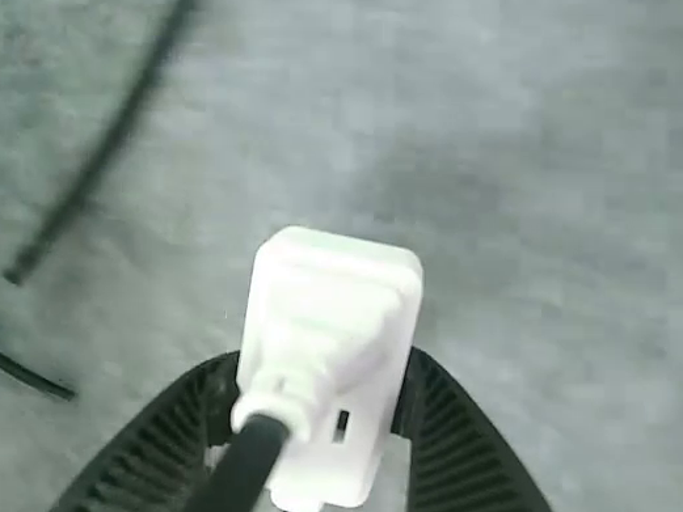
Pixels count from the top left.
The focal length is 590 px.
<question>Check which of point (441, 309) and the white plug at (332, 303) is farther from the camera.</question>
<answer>Of point (441, 309) and the white plug at (332, 303), the one sitting further away is point (441, 309).</answer>
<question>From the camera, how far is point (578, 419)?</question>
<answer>Along the camera's viewing axis, point (578, 419) is 175 mm out.</answer>
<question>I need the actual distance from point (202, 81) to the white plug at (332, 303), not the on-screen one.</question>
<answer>The Euclidean distance from point (202, 81) to the white plug at (332, 303) measures 77 mm.</answer>
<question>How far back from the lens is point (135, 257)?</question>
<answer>The distance between the camera and point (135, 257) comes out to 168 mm.</answer>
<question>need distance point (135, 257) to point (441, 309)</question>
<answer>Measured in 3D, the distance from point (135, 257) to point (441, 309) is 88 mm.</answer>
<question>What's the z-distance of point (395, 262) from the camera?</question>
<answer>Point (395, 262) is at a depth of 113 mm.</answer>
